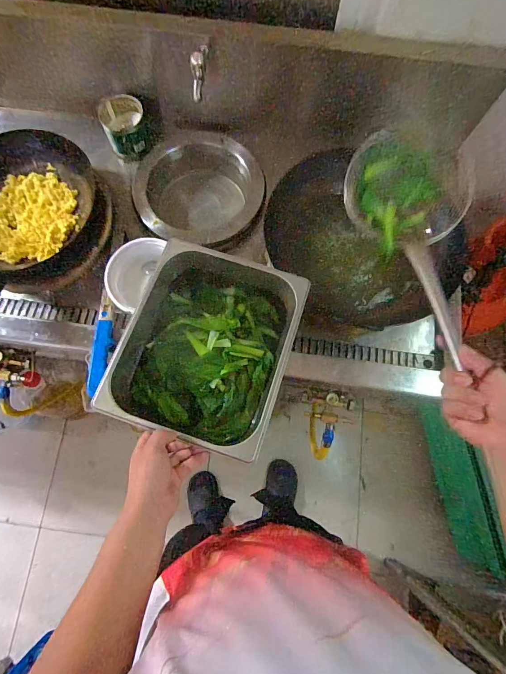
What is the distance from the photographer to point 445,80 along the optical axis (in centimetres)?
77.8

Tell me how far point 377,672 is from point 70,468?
1442 mm

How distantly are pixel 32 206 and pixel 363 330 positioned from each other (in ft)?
2.664

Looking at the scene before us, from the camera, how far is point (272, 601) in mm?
334

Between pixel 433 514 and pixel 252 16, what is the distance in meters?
1.671

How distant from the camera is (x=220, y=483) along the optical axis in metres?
1.431

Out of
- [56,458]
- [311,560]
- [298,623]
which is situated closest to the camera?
[298,623]

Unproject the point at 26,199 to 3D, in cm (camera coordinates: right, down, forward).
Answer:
(-53.5, -32.1, 82.2)

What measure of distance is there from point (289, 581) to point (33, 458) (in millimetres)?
1404

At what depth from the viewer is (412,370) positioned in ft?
2.456

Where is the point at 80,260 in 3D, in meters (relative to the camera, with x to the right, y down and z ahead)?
(-0.401, -0.173, 0.808)

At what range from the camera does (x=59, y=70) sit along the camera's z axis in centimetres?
87.0

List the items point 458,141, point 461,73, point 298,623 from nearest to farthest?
point 298,623
point 461,73
point 458,141

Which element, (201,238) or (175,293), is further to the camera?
(201,238)

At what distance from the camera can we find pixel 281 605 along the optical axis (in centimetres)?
32.9

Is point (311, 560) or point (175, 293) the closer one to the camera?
point (311, 560)

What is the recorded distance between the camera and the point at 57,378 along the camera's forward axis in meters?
1.186

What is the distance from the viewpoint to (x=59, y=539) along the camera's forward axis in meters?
1.341

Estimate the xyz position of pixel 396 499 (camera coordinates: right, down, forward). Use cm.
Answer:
(58.8, 67.4, 146.9)

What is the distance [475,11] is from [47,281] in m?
0.988

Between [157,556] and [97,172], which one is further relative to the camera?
[97,172]

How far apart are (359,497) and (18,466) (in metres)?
1.410

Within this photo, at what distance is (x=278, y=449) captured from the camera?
4.937 ft
